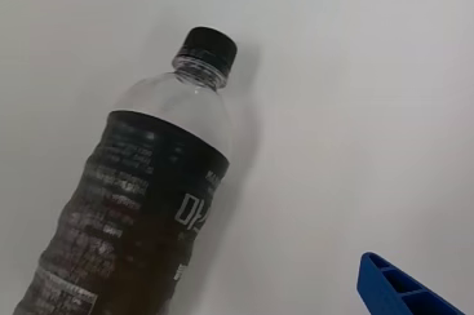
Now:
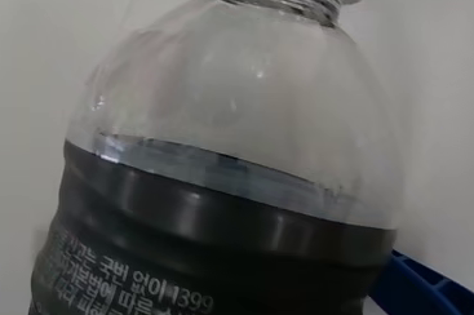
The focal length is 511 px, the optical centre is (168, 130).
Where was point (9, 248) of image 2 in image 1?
[58, 198]
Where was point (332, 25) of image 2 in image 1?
[215, 91]
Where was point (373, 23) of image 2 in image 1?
[246, 106]
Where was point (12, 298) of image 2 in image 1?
[53, 225]
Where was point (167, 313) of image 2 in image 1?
[137, 160]
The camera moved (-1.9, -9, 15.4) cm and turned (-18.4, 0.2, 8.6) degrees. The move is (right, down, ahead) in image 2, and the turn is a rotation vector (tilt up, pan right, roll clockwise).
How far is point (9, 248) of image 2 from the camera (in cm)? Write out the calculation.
Same point in image 1: (58, 198)
Lens distortion: small
Corrected for the turn = (58, 198) rotated by (18.4, -0.2, -8.6) degrees = (55, 49)
Parallax in y = 49 - 248 = -199 px
Pixels from centre = 49 - 130 = -81 px
Depth = (focal length * move down - pixels from centre * move ahead) / parallax = (511 * (-9) - (-81) * 15.4) / (-199) = (-4599 - (-1247.4)) / (-199) = -3351.6 / (-199) = 16.8 cm
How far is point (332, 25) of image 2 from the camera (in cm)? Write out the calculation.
Same point in image 1: (215, 91)
Lens distortion: small
Corrected for the turn = (215, 91) rotated by (18.4, -0.2, -8.6) degrees = (197, -91)
Parallax in x = 197 - 332 = -135 px
Pixels from centre = 197 - 168 = 29 px
Depth = (focal length * move right - pixels from centre * move ahead) / parallax = (511 * (-1.9) - 29 * 15.4) / (-135) = (-970.9 - 446.6) / (-135) = -1417.5 / (-135) = 10.5 cm
